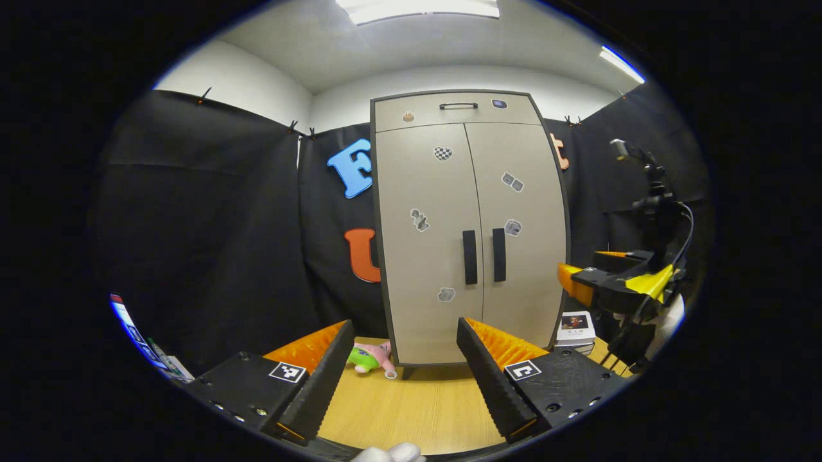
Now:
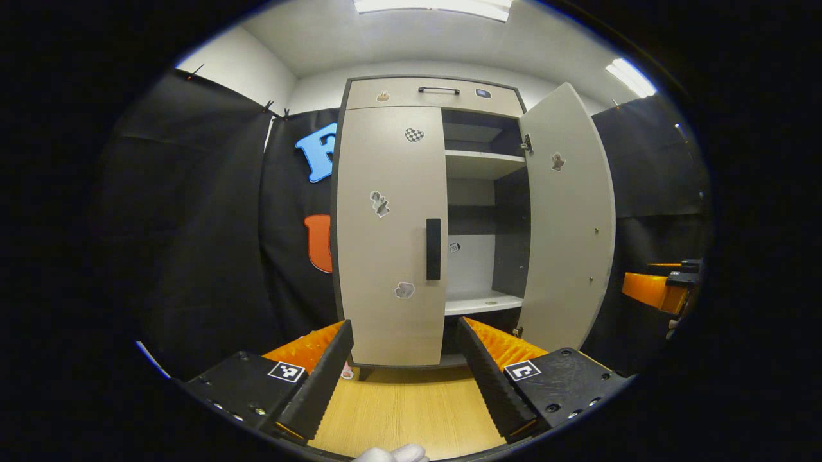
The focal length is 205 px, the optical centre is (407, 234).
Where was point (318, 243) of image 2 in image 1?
[359, 255]
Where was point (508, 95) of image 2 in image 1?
[523, 103]
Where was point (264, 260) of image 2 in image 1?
[308, 272]
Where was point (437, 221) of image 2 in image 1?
[471, 232]
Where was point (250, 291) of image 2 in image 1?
[296, 302]
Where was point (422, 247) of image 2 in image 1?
[460, 256]
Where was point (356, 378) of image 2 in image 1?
[400, 378]
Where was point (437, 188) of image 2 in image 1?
[469, 202]
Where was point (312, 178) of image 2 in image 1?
[348, 194]
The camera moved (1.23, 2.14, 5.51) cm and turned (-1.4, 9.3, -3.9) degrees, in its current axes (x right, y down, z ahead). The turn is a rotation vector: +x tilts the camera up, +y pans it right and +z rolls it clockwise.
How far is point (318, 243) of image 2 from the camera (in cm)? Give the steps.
Same point in image 1: (359, 255)
Lens distortion: small
With the camera's turn undone = (359, 255) rotated by (1.4, -9.3, 3.9) degrees = (321, 246)
Parallax in x = 321 - 318 = 3 px, too small to triangulate
Depth by eye ≈ 84.6 cm
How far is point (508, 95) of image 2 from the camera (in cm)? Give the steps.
Same point in image 1: (523, 103)
Lens distortion: too large to triangulate
Depth by eye ≈ 42.2 cm
